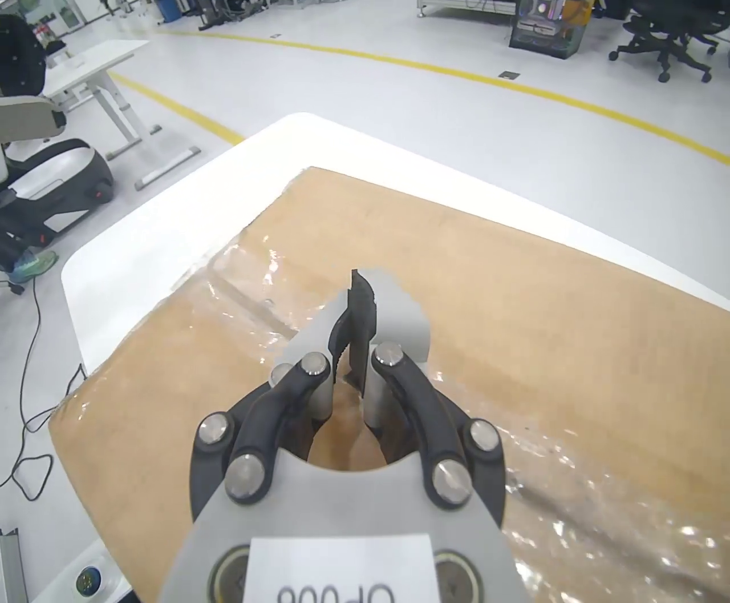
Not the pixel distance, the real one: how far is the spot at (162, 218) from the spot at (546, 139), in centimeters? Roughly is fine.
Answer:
176 centimeters
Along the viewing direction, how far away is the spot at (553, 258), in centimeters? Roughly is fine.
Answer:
14 centimeters
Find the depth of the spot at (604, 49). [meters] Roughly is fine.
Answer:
1.82 meters
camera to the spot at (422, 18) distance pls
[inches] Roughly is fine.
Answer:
101 inches
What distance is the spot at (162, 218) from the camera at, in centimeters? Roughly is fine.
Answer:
50 centimeters
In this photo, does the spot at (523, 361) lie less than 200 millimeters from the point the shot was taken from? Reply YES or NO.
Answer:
YES
